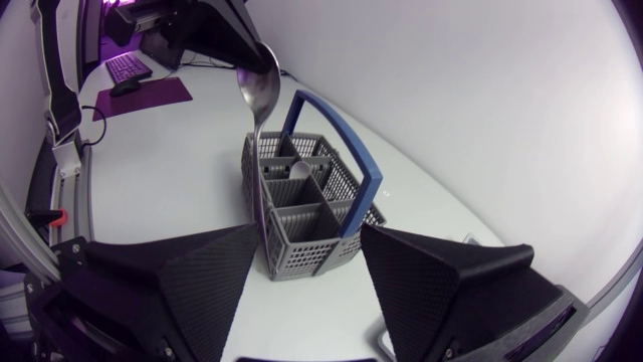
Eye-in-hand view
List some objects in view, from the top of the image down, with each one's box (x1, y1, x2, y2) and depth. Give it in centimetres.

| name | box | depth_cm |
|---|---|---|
| purple mouse pad | [92, 77, 193, 121] | 64.9 |
| gray cutlery basket | [241, 113, 385, 281] | 31.4 |

